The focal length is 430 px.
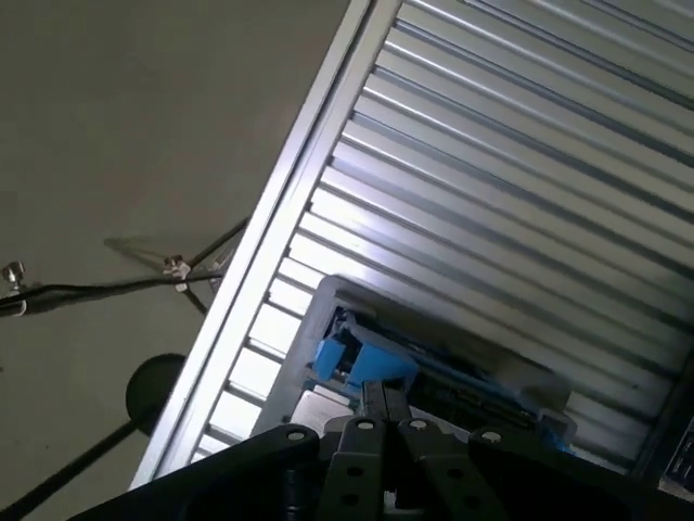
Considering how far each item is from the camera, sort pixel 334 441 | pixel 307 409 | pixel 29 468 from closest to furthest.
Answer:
pixel 334 441 < pixel 307 409 < pixel 29 468

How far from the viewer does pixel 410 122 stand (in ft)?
1.125

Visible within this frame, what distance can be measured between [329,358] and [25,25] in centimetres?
150.4

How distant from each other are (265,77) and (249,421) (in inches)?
40.88

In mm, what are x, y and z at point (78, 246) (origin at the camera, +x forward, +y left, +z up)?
(1156, 727, 53)

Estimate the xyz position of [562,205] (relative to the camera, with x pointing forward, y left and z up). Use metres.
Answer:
(0.341, -0.172, 0.049)

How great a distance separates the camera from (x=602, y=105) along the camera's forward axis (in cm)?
34.2

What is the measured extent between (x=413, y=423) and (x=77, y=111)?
138.1cm

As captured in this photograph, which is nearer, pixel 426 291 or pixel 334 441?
pixel 334 441

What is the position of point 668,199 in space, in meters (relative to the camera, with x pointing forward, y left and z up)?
(0.342, -0.259, 0.054)

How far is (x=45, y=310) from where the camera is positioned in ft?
3.781

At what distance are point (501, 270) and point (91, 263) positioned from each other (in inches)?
45.24

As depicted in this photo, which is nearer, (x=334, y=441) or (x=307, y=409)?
(x=334, y=441)

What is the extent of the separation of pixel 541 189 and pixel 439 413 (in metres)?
0.227

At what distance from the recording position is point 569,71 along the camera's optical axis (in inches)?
13.46

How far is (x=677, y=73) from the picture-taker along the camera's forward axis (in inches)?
13.44

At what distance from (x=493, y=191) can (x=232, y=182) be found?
927 mm

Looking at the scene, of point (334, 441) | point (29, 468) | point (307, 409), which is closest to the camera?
point (334, 441)

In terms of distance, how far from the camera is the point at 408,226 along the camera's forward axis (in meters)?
0.342

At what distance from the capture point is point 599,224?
342mm

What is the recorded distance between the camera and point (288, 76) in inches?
45.37

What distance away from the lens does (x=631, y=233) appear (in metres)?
0.342

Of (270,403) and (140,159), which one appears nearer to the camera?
(270,403)
